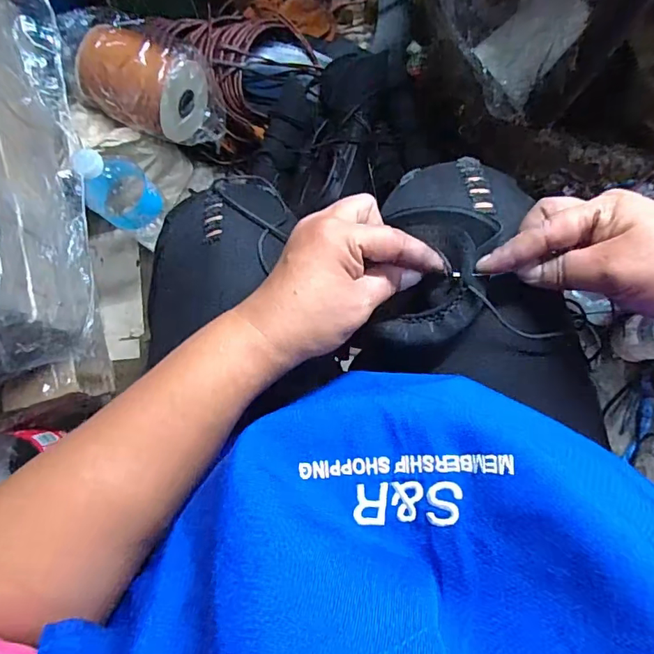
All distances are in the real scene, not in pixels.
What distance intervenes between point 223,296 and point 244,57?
1.760 ft

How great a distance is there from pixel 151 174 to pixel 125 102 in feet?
0.352

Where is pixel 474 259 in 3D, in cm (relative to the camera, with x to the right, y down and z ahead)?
(9.1, -4.2, 30.3)

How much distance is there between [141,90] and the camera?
0.627 metres

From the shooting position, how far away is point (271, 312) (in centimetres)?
27.0

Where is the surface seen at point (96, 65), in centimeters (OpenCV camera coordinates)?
(-29.1, -33.0, 62.0)

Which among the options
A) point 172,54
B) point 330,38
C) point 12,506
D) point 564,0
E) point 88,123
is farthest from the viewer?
point 330,38

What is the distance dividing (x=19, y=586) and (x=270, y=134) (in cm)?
63.3

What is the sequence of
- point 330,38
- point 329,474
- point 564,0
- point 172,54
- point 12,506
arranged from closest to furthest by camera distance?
point 329,474 < point 12,506 < point 564,0 < point 172,54 < point 330,38

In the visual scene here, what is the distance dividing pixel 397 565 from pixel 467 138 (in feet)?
1.567

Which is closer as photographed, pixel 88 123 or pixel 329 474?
pixel 329 474

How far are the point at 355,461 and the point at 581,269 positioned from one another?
176 millimetres

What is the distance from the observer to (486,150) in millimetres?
534

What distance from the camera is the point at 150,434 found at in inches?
9.49

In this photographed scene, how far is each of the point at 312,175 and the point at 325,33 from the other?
263 millimetres

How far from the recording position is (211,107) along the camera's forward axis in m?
0.710

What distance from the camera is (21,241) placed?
1.543 ft

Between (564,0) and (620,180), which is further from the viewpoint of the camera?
(620,180)

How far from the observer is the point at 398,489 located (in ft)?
0.638

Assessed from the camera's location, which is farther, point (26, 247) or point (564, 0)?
point (26, 247)

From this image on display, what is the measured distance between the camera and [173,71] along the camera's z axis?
0.598m

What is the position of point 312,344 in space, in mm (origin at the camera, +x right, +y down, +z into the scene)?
(-8, 10, 277)

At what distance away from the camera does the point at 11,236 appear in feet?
1.506
